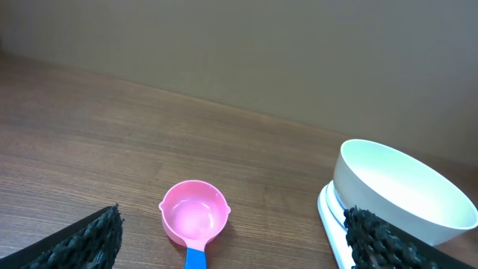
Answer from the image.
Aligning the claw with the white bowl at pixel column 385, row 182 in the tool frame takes 9.1 in right and 6.4 in down.
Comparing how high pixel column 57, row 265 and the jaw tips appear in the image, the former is lower.
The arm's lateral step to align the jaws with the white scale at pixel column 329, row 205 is 5.0 in right.
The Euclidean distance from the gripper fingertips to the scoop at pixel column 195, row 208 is 8.6 in.
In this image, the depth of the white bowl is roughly 15.0 in.
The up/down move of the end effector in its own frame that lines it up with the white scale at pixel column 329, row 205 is 6.6 in down.
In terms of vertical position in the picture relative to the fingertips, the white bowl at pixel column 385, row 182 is further up.
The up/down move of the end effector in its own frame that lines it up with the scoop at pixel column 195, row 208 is 5.6 in down.
